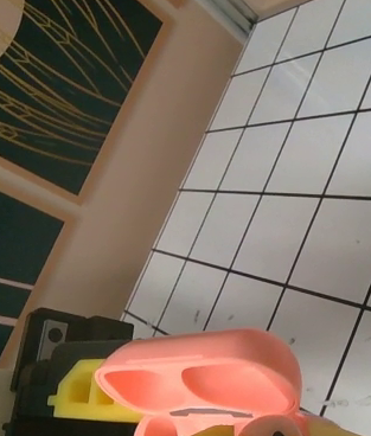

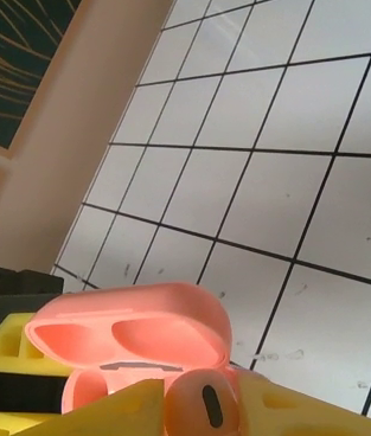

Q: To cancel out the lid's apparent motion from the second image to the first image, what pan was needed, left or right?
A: right
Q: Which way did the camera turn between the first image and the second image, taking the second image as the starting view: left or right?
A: left
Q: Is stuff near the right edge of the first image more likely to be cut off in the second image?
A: no
